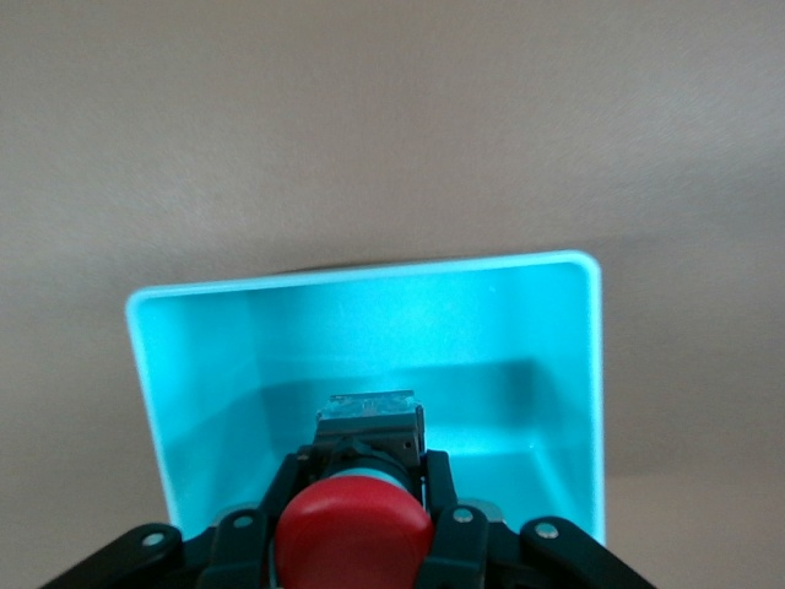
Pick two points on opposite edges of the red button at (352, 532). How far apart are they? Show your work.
True size ≈ 3.9 cm
Endpoints: (276, 532), (432, 532)
Apparent size = 432 - 276 = 156 px
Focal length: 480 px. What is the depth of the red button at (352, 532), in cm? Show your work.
Depth = focal length × true size / apparent size = 480 × 3.9 / 156 = 12.0 cm
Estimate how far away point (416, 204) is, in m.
0.204
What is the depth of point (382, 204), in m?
0.206
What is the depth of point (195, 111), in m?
0.206
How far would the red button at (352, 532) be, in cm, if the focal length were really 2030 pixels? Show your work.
Depth = focal length × true size / apparent size = 2030 × 3.9 / 156 = 50.8 cm
